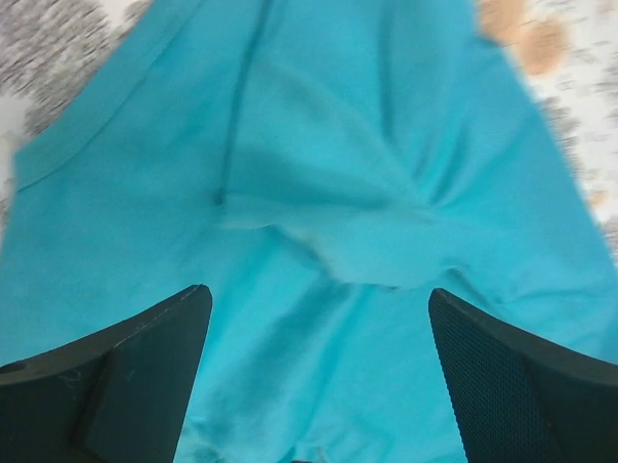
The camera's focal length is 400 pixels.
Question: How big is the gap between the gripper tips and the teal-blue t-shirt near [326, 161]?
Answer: 9.1 centimeters

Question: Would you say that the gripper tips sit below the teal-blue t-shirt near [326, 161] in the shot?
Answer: yes

